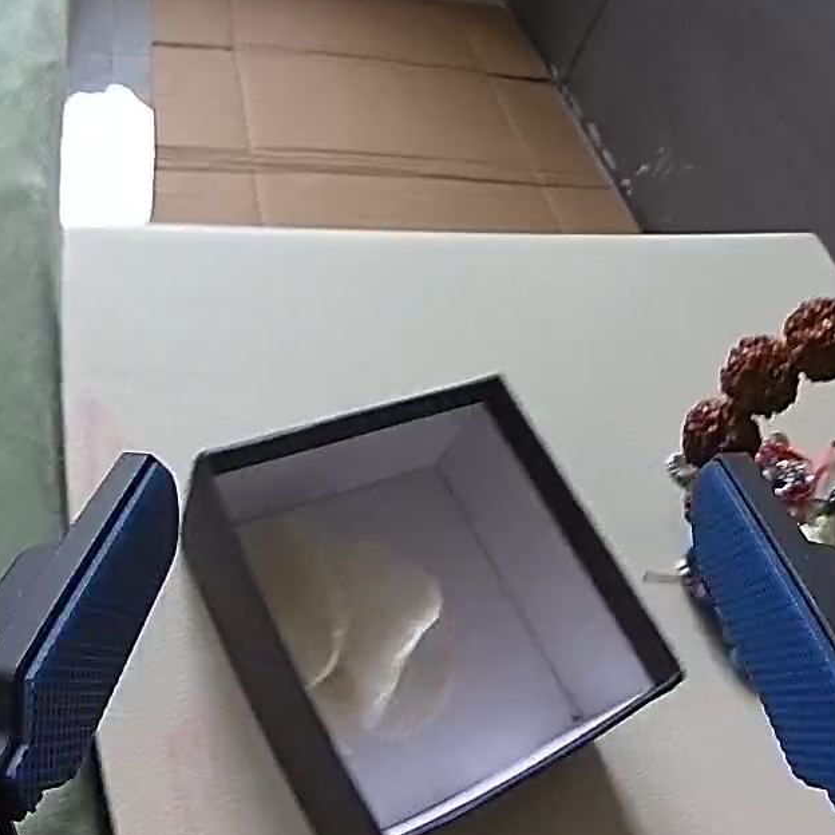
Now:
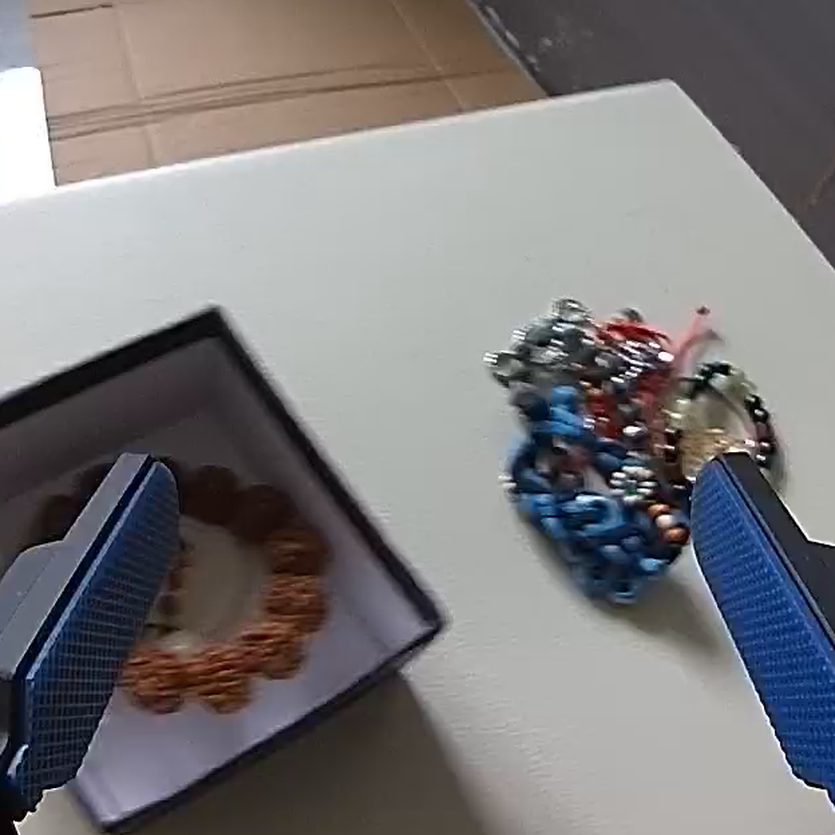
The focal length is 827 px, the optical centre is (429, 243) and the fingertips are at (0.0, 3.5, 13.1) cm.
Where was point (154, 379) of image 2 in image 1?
[406, 435]
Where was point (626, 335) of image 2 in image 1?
[779, 454]
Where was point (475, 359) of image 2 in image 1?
[657, 457]
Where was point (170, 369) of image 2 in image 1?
[425, 428]
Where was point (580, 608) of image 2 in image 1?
[732, 684]
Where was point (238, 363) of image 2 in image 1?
[508, 430]
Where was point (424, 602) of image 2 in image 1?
[665, 657]
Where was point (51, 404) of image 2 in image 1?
[317, 446]
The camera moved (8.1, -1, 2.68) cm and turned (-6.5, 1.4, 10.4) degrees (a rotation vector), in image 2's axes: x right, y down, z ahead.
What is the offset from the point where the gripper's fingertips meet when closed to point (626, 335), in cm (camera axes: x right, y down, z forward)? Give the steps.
In image 1: (779, 454)
Lens distortion: too large to triangulate
Depth by eye: about 33.0 cm
Right of the camera: about 8.1 cm
Down from the camera: about 3.8 cm
From the fingertips = (right, down, depth) - fingertips = (8.1, 3.8, 33.0) - (0.0, 3.5, 13.1) = (8.1, 0.3, 19.9) cm
Would closing now pinch that exact spot? no
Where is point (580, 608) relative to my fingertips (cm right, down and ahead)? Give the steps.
In image 1: (732, 684)
Lens distortion: too large to triangulate
Depth by eye: about 25.5 cm
Right of the camera: about 5.0 cm
Down from the camera: about 12.2 cm
From the fingertips = (right, down, depth) - fingertips = (5.0, 12.2, 25.5) - (0.0, 3.5, 13.1) = (5.0, 8.7, 12.4) cm
Would closing now pinch that exact spot? no
